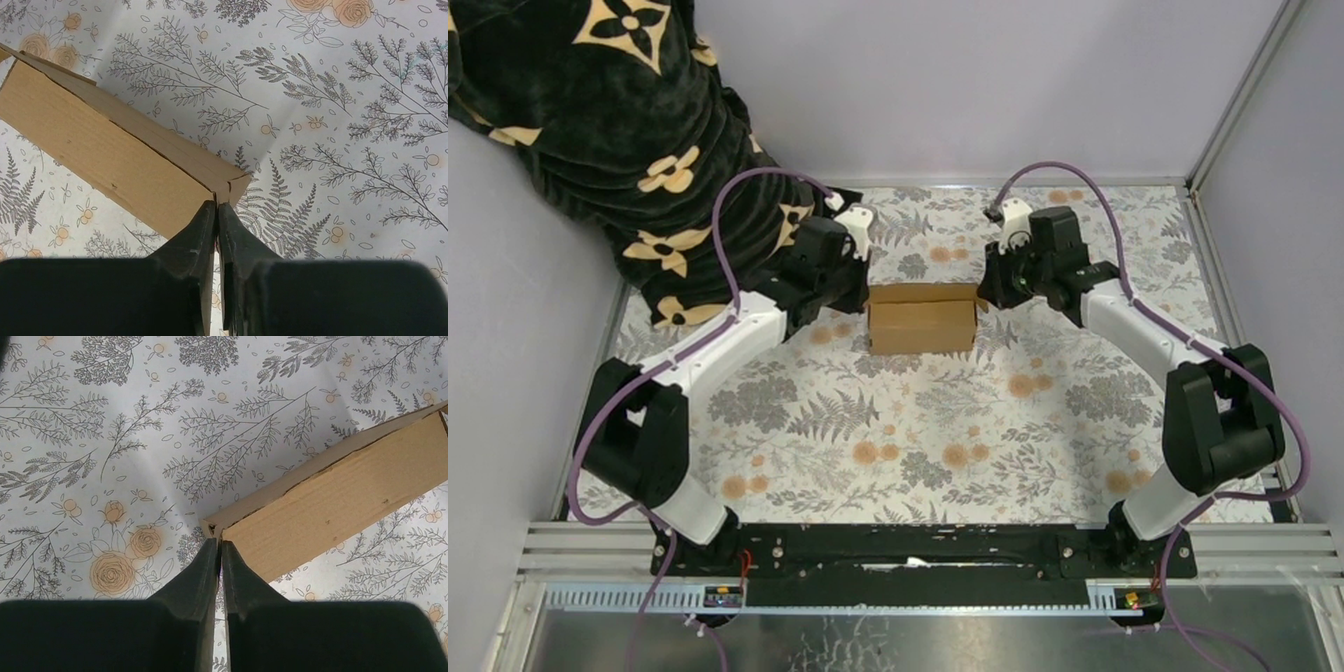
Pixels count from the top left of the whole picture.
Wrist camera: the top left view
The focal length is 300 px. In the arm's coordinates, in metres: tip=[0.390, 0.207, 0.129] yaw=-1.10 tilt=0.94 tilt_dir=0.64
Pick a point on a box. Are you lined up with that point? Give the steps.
Box: pixel (101, 150)
Spot straight below the gripper: (249, 197)
Offset right in the image ≈ -0.086 m
Offset up in the image ≈ 0.035 m
Image right, in the arm's axes = (cos(yaw), sin(yaw)) = (cos(-1.10), sin(-1.10)) = (0.454, -0.891)
Image up, in the arm's axes = (-sin(yaw), cos(yaw)) = (0.891, 0.454)
Move = offset right × image right + offset up × image up = -0.086 × (0.454, -0.891) + 0.035 × (0.891, 0.454) = (-0.008, 0.093) m
New position = tip + move = (0.390, 0.207) + (-0.008, 0.093) = (0.382, 0.300) m
Distance to move = √((-0.008)² + 0.093²) = 0.093 m
Lined up (within 0.02 m)? 0.093 ≥ 0.02, so no
